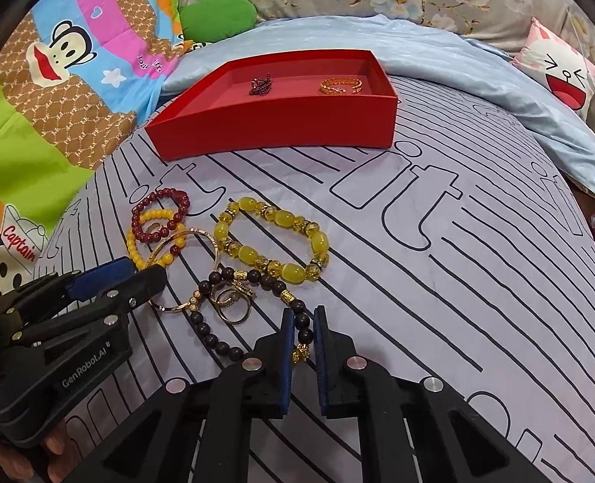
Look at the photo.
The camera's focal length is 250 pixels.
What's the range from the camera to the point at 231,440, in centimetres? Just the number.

4

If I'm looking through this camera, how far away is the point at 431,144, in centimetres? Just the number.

20

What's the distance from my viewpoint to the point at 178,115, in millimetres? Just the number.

247

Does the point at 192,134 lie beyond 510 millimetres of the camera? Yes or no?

no

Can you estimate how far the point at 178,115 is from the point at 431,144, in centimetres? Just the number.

28

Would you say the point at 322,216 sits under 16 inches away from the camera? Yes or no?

yes

